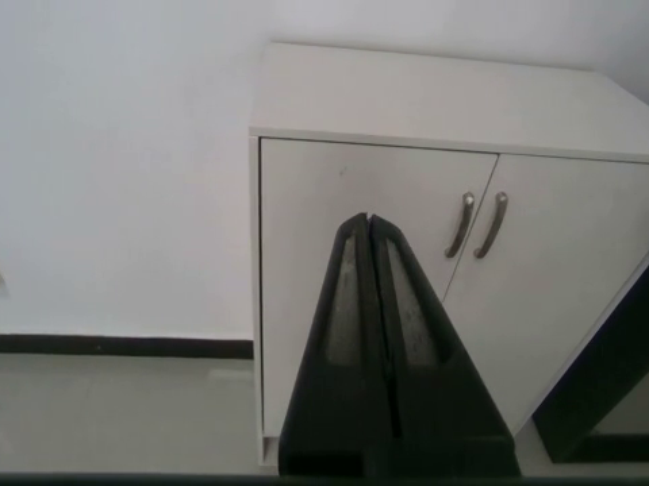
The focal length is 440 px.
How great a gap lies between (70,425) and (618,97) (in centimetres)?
113.0

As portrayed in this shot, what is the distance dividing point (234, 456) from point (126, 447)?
21.9 centimetres

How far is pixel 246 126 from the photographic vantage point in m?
0.69

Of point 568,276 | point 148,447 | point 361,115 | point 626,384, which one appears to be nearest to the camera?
point 361,115

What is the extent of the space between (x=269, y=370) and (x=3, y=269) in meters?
0.60

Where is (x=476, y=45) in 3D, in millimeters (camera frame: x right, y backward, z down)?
(217, -627, -283)

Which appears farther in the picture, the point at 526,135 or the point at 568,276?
the point at 568,276

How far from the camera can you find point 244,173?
739mm

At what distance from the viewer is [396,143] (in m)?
0.41

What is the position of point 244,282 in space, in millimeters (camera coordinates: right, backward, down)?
(-164, -900, 81)

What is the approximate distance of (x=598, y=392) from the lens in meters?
0.79

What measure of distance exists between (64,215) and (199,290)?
0.28 m

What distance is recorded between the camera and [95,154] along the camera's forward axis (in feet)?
2.33

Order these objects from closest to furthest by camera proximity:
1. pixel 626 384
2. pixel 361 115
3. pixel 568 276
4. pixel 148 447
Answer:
pixel 361 115, pixel 568 276, pixel 626 384, pixel 148 447

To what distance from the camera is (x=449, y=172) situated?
44.0cm

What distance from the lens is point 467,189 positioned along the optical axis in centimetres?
45.6

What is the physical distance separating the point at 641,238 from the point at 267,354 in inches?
19.45

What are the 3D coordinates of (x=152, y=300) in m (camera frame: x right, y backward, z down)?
(-0.359, -0.923, 0.120)

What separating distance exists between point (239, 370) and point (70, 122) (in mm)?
628

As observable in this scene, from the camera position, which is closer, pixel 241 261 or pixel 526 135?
pixel 526 135

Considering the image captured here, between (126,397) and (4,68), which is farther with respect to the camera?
(126,397)

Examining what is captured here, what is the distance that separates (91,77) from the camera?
0.64 metres

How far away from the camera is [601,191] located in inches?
18.46
